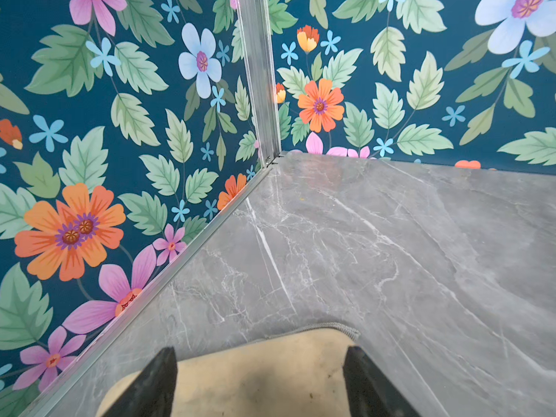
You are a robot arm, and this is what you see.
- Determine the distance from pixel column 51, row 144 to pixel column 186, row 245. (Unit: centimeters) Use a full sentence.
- The estimated distance from pixel column 186, row 245 to pixel column 51, row 144 is 21.6 centimeters.
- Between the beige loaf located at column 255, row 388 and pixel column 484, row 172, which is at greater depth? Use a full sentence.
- Given the beige loaf located at column 255, row 388 and pixel column 484, row 172, the farther one from the lens is pixel column 484, row 172.
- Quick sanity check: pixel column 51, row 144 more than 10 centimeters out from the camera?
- Yes.
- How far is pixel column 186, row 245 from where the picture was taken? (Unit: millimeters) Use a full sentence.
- Pixel column 186, row 245 sits 401 millimeters from the camera.
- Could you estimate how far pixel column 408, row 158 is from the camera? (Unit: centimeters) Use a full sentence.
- From the viewpoint of this photo, pixel column 408, row 158 is 45.5 centimeters away.
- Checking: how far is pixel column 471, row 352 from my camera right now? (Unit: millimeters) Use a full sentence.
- The camera sees pixel column 471, row 352 at a depth of 194 millimeters.
